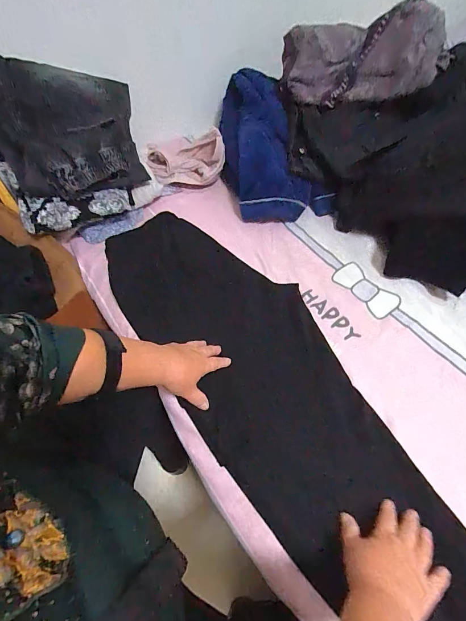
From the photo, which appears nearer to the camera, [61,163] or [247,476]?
[247,476]

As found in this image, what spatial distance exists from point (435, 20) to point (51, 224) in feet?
2.780

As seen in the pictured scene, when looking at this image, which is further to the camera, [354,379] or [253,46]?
[253,46]

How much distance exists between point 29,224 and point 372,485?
81.3 centimetres

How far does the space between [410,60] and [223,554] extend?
109.8cm

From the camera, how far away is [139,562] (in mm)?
275

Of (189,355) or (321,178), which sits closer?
(189,355)

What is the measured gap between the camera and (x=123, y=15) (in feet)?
1.794

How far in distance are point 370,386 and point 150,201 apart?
65.7cm

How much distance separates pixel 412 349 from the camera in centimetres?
57.3

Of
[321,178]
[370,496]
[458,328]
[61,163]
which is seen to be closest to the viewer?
[370,496]

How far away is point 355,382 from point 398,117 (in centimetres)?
55.9

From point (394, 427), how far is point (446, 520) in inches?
4.98

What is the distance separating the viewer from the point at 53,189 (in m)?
0.689

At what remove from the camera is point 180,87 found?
0.896 meters

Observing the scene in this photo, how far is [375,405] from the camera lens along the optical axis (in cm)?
51.9

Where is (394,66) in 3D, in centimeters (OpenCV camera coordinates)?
(32.8, -49.4, 64.8)

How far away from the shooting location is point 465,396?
0.518 m

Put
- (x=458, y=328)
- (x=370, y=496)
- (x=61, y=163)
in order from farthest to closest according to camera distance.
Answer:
(x=61, y=163) > (x=458, y=328) > (x=370, y=496)

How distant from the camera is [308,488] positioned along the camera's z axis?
1.665 feet

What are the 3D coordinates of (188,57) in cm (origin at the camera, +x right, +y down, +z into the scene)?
(-10.0, -58.3, 75.5)

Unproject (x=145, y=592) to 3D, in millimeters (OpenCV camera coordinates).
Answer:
(-67, 222, 258)

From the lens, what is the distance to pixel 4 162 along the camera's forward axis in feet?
2.358
